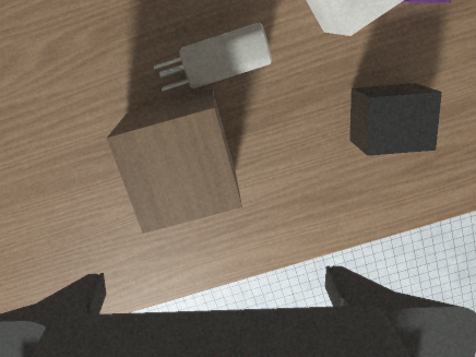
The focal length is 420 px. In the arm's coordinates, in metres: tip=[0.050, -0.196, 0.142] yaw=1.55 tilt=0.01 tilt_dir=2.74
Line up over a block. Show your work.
Block: pixel (394, 118)
Spot straight below the gripper: (212, 204)
Offset right in the image ≈ 0.103 m
Offset up in the image ≈ 0.037 m
Image right, in the arm's axes = (cos(yaw), sin(yaw)) = (cos(1.55), sin(1.55)) = (0.021, 1.000)
Image up, in the arm's axes = (-sin(yaw), cos(yaw)) = (-1.000, 0.021)
Move = offset right * image right + offset up * image up = 0.103 * (0.021, 1.000) + 0.037 * (-1.000, 0.021) = (-0.035, 0.104) m
Target = tip + move = (0.050, -0.196) + (-0.035, 0.104) = (0.015, -0.092) m
Length of the move = sqrt((-0.035)^2 + 0.104^2) = 0.110 m
Lined up before the move (within 0.02 m)? 0.110 >= 0.02, so no
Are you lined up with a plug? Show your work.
Plug: pixel (219, 57)
Spot straight below the gripper: (212, 204)
Offset right in the image ≈ 0.006 m
Offset up in the image ≈ 0.073 m
Image right, in the arm's axes = (cos(yaw), sin(yaw)) = (cos(1.55), sin(1.55)) = (0.021, 1.000)
Image up, in the arm's axes = (-sin(yaw), cos(yaw)) = (-1.000, 0.021)
Move = offset right * image right + offset up * image up = 0.006 * (0.021, 1.000) + 0.073 * (-1.000, 0.021) = (-0.073, 0.008) m
Target = tip + move = (0.050, -0.196) + (-0.073, 0.008) = (-0.023, -0.188) m
Length of the move = sqrt((-0.073)^2 + 0.008^2) = 0.073 m
Lined up (within 0.02 m)? 0.073 >= 0.02, so no
